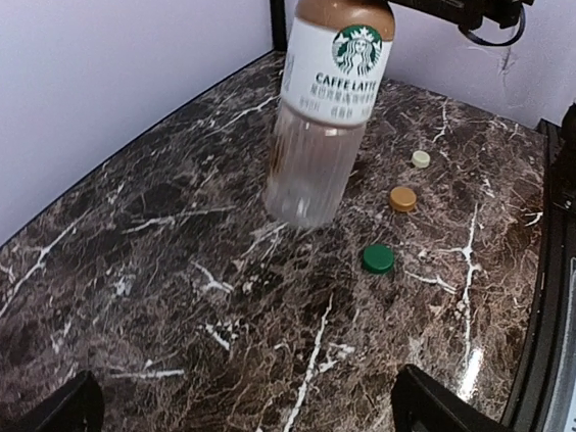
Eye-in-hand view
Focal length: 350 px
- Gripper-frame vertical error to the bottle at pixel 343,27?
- 0.104 meters up
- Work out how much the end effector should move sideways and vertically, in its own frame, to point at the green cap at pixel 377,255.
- 0.160 meters to the right and 0.128 meters down
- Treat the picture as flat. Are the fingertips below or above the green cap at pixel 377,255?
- below
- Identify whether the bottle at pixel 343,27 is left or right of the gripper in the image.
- right
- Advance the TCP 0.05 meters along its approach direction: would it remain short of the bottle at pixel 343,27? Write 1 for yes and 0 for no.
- 1
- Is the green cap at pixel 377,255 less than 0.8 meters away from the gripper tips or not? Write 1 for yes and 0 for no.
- 1
